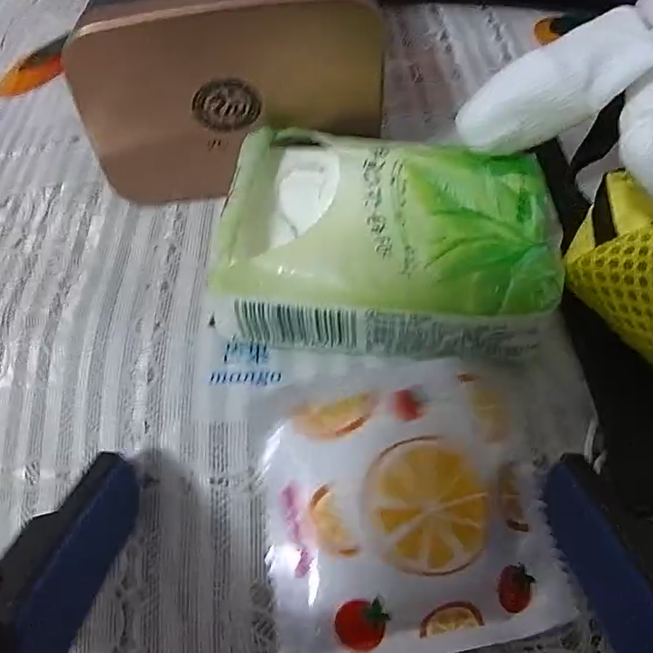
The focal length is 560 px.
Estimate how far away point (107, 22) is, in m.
0.110
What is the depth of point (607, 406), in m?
0.118
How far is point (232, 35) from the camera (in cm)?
11.7
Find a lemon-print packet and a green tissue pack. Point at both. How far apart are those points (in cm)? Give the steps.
Lemon-print packet: at (407, 536), depth: about 10.6 cm
Green tissue pack: at (362, 247), depth: about 11.5 cm
Gap across the image: about 6.0 cm
Depth gap = 11.5 - 10.6 = 0.9 cm
Straight-line distance = sqrt(gap across the image^2 + depth gap^2) = sqrt(6.0^2 + 0.9^2) = 6.1 cm
